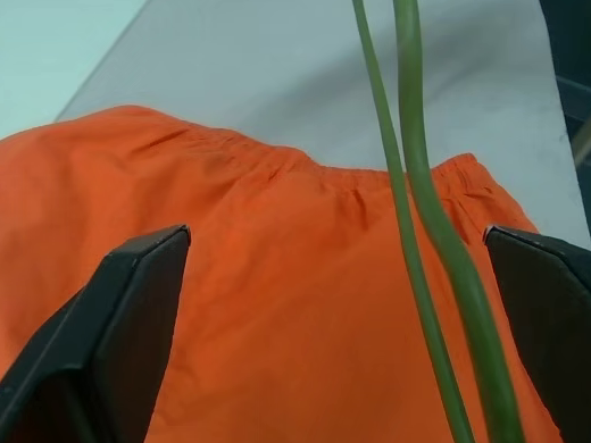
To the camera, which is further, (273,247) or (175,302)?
(273,247)

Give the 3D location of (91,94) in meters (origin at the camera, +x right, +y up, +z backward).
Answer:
(-0.162, 0.101, -0.353)

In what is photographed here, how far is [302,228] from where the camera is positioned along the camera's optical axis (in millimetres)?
243

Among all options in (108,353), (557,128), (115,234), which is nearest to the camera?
(108,353)

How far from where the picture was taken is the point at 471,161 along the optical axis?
27.7 centimetres

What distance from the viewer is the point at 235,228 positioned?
0.241 m

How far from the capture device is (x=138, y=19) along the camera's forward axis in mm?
412

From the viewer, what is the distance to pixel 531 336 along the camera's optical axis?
0.085 m

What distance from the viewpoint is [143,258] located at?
0.078 metres

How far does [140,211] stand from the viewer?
24.0 centimetres

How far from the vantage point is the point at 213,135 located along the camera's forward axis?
0.934 ft

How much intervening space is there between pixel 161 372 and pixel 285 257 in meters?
0.152

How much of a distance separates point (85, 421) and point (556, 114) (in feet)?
1.264

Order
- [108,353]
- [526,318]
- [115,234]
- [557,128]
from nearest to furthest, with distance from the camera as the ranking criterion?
[108,353], [526,318], [115,234], [557,128]

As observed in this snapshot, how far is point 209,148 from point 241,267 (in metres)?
0.085

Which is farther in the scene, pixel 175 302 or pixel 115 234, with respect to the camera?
pixel 115 234

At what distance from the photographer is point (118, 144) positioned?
262 mm

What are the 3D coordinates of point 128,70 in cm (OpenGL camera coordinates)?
(-13.9, 12.6, -37.0)

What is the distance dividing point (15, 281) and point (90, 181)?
0.211 feet

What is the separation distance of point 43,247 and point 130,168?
62mm

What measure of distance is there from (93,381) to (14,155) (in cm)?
23.3

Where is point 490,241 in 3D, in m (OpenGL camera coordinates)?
(0.045, -0.005, -0.103)

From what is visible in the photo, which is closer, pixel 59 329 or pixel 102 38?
pixel 59 329
